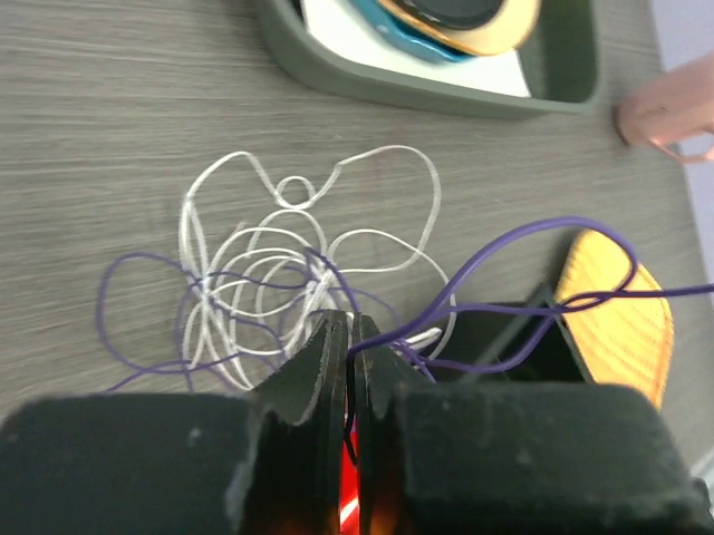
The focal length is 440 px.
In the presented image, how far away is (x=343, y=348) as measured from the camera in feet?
0.37

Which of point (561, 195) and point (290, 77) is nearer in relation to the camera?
point (290, 77)

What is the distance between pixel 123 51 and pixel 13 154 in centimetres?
8.7

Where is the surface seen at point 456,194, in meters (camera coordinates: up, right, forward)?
(0.067, 0.088, 0.390)

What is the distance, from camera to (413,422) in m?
0.03

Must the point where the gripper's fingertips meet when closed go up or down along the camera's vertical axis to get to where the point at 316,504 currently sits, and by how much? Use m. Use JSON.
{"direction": "down", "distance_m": 0.016}

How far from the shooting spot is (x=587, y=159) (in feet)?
1.66

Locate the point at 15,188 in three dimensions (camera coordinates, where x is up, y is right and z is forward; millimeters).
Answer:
(42, -179, 226)

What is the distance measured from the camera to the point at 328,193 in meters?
0.32

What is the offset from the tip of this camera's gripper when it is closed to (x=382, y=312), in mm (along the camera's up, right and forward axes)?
(-14, 22, 186)

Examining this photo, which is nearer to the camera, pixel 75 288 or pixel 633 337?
pixel 75 288

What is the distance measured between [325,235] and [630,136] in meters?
0.45

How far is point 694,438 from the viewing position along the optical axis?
1.846 ft

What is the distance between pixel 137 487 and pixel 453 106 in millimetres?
376

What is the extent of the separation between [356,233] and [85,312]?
182 mm

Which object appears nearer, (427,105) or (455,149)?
(427,105)

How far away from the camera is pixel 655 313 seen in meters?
0.51

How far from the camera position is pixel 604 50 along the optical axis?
55.5 centimetres

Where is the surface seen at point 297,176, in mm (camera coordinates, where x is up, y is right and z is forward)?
(66, -43, 310)

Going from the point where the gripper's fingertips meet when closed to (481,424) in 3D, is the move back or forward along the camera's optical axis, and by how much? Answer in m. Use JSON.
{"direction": "back", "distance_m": 0.116}

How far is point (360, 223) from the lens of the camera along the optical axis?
33.5 centimetres

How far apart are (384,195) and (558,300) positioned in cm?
20.2

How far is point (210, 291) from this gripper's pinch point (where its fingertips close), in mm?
151

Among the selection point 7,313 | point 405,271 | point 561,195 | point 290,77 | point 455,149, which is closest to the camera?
point 7,313

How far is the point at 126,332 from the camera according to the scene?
0.804 feet

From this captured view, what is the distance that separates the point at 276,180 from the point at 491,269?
21.4 centimetres

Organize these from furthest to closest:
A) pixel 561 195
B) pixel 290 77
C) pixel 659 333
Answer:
pixel 659 333 → pixel 561 195 → pixel 290 77
